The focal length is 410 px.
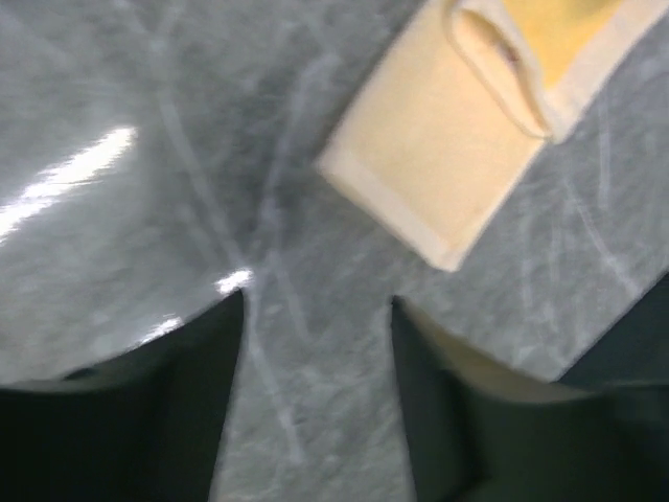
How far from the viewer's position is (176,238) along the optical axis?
21.0 centimetres

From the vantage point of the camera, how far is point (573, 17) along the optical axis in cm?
24.9

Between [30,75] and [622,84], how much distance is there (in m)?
0.367

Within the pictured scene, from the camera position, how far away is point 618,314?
0.355 m

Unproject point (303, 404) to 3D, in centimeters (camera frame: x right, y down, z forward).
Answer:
(-1.9, 9.5, 25.9)

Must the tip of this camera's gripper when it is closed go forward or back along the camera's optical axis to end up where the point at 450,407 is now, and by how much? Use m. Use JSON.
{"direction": "back", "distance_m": 0.076}

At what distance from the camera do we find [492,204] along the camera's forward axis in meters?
0.268

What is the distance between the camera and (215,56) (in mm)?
198

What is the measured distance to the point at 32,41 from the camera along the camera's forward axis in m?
0.171

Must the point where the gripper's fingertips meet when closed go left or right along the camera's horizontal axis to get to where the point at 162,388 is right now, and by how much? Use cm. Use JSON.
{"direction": "left", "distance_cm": 2.7}

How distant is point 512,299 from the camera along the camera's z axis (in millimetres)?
305

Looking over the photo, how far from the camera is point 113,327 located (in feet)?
0.682

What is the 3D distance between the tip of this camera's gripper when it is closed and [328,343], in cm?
11.3

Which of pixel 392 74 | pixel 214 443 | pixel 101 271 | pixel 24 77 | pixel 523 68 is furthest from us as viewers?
pixel 523 68

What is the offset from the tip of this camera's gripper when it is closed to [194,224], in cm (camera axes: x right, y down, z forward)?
(-6.6, -3.3, 6.2)

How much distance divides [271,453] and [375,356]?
91 mm

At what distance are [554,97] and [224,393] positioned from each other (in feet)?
0.840

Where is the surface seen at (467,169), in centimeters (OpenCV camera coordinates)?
(8.4, -5.2, 25.5)

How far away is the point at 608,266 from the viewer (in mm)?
336

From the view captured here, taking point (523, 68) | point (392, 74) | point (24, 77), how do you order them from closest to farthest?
point (24, 77) < point (392, 74) < point (523, 68)

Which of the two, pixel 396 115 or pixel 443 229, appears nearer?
pixel 396 115

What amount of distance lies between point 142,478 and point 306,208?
173 mm

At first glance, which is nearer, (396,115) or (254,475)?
(396,115)

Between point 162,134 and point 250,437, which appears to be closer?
point 162,134

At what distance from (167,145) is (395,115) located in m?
0.122

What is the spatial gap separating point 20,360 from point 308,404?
15.7 cm

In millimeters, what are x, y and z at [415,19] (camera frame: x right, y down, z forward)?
(46, -130, 225)
